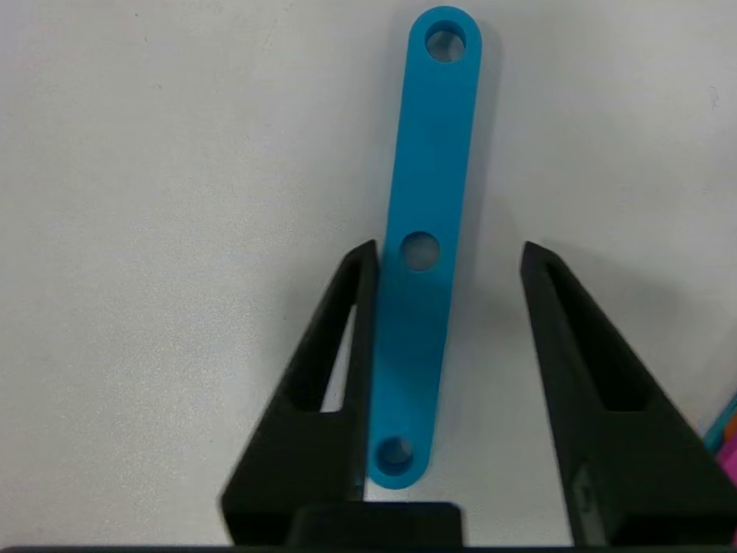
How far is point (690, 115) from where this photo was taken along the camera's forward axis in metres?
0.13

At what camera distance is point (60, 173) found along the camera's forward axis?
5.37 inches

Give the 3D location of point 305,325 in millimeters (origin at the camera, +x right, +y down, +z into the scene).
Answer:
(-16, 13, 134)

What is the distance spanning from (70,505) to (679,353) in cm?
16.8

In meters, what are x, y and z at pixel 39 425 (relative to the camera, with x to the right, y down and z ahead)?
(-0.086, 0.039, 0.137)

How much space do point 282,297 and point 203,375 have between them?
2.9 centimetres

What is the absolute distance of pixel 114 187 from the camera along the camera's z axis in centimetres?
13.6

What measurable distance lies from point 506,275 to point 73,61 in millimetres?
125

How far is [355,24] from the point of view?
0.433ft

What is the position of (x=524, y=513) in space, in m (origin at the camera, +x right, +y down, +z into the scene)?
(0.043, 0.065, 0.132)

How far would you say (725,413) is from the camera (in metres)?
0.13

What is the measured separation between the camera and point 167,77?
13.5 centimetres

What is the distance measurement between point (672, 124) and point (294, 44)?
4.06 inches

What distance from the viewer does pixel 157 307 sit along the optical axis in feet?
0.45

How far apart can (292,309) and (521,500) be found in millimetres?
81

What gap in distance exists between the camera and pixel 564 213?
0.427 feet

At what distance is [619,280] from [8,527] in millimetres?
174

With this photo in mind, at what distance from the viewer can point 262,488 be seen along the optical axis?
0.07 meters
